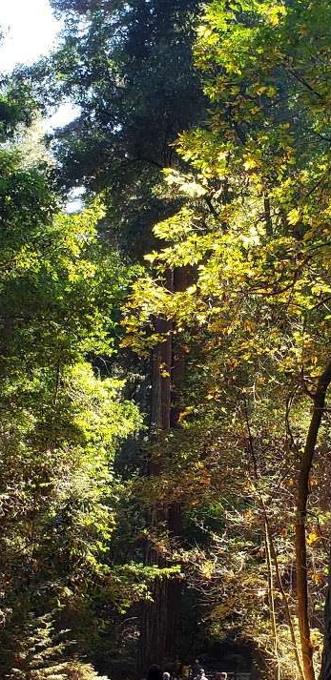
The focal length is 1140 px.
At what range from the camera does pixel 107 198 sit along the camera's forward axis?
1159 inches

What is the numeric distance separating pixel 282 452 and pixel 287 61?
609 cm

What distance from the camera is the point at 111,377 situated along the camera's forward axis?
103 feet

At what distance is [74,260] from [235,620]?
9409mm

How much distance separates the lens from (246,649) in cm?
3784

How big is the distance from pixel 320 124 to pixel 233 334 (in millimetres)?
3284

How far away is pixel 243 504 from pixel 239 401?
4384mm

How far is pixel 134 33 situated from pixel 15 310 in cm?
1238

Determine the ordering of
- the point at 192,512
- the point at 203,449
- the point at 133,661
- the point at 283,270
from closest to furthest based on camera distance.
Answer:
the point at 283,270 < the point at 203,449 < the point at 192,512 < the point at 133,661

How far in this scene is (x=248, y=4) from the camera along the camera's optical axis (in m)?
17.3

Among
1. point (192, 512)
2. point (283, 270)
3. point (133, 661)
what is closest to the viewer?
point (283, 270)

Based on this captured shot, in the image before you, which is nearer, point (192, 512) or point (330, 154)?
point (330, 154)

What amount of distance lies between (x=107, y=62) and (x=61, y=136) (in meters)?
2.30

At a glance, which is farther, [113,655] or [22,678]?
[113,655]

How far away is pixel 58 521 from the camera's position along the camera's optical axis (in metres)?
20.3

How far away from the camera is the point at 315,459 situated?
57.9 ft

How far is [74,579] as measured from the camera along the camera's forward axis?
21301mm

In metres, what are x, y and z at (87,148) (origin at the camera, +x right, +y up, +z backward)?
(-1.92, 4.71, -28.76)

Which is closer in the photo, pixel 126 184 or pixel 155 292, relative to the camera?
pixel 155 292

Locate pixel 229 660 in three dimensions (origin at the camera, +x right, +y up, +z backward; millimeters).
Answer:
(2156, -10874, -37871)

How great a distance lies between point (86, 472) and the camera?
21.9 metres

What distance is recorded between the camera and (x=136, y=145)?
28.6 meters

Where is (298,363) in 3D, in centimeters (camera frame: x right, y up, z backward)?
(188, -34, -1606)
